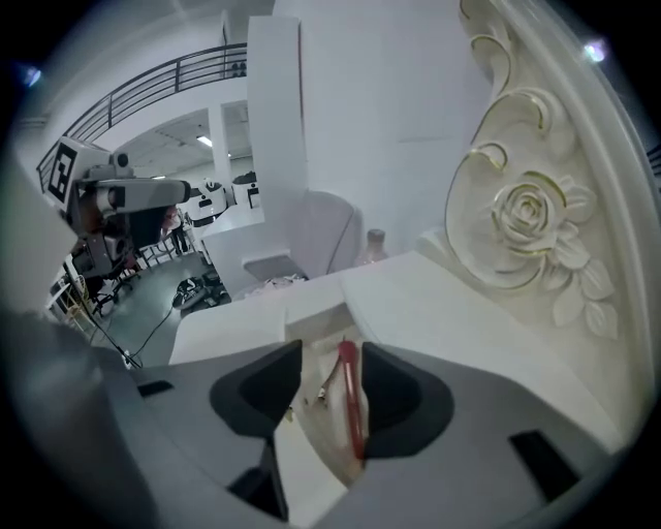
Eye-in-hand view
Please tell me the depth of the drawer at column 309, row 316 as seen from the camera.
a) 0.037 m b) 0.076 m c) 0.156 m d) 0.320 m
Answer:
c
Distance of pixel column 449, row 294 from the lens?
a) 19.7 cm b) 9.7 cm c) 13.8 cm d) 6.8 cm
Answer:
c
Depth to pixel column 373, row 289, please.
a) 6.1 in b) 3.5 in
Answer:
a
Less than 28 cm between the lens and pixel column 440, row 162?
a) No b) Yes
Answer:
b
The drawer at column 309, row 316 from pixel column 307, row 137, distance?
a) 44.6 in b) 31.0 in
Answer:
b
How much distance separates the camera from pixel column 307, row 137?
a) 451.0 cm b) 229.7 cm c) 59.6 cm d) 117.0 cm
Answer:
c
